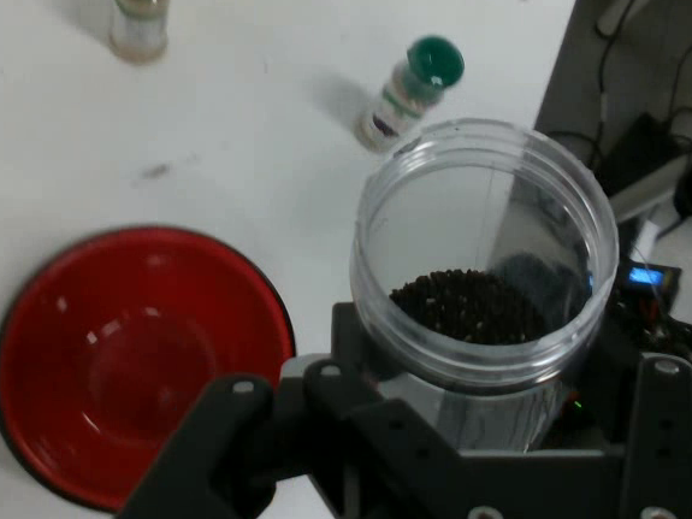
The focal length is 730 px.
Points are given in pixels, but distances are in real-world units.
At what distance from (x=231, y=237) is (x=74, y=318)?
116 millimetres

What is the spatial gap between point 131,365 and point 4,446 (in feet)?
0.264

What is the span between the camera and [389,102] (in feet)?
1.580

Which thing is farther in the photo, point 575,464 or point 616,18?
point 616,18

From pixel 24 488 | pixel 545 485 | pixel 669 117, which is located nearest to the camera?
pixel 545 485

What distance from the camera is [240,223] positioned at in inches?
19.28

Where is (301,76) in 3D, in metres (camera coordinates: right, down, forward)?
(-0.033, -0.135, 0.537)

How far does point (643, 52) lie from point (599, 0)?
0.131 metres

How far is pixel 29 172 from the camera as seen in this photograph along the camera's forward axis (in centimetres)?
46.0

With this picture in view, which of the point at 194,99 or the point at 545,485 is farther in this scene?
the point at 194,99

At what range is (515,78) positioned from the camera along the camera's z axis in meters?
0.594

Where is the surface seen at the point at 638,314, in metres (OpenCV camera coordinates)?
(0.333, 0.063, 0.832)

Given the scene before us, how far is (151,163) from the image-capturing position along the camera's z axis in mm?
484

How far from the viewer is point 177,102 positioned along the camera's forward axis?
0.502 m

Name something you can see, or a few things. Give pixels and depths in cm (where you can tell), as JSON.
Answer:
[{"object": "jar", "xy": [485, 269]}, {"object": "black grains", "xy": [465, 306]}, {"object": "red bowl", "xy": [122, 365], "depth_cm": 43.3}]

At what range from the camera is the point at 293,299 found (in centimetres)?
48.6

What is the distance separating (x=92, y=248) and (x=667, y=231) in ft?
3.536

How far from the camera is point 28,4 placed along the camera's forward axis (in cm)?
49.2
